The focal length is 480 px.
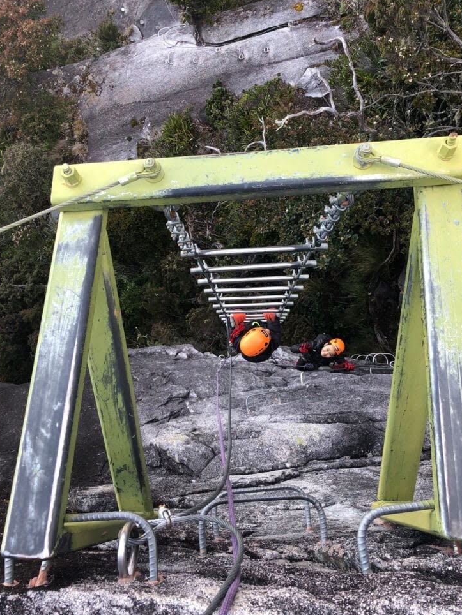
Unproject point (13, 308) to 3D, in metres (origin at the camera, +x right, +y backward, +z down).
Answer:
(-5.91, -13.14, 0.02)

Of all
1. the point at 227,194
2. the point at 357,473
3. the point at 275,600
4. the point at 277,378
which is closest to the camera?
the point at 275,600

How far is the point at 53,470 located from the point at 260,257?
10474mm

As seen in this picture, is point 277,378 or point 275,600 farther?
point 277,378

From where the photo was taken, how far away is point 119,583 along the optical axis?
7.66ft

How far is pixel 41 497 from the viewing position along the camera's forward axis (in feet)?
7.19

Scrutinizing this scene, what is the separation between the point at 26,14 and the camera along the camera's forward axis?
15.5m

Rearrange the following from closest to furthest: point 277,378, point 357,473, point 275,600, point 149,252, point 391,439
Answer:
point 275,600
point 391,439
point 357,473
point 277,378
point 149,252

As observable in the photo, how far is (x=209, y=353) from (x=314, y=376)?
262 cm

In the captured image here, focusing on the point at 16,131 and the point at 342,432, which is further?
the point at 16,131

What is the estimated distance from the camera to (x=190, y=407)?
24.9 ft

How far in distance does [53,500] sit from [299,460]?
409cm

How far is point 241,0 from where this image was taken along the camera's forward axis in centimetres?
1578

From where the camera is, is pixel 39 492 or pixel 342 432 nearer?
pixel 39 492

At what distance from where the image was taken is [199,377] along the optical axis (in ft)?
26.9

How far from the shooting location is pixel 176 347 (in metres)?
9.64

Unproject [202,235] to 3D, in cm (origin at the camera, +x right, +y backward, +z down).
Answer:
(-71, -1227, -183)

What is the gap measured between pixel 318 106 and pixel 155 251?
5.70 meters

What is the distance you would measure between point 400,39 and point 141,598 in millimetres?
8239

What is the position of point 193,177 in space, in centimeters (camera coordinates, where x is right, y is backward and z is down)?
(-21, -272, -74)

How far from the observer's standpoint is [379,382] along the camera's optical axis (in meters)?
7.56

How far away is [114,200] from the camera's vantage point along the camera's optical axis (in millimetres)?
2695

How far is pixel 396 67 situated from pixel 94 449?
7.74 m
